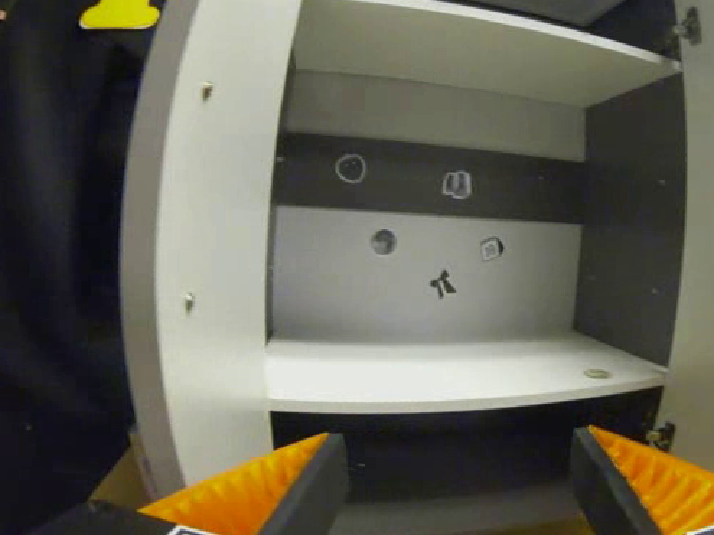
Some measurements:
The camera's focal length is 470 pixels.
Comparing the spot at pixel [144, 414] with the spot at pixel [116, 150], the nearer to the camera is the spot at pixel [144, 414].
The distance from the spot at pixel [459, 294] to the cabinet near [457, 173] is 22 cm.
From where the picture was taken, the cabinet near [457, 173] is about 70 cm away.
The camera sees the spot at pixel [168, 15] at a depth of 14 cm.
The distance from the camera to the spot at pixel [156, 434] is 16 cm.
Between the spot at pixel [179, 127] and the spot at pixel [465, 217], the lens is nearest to the spot at pixel [179, 127].
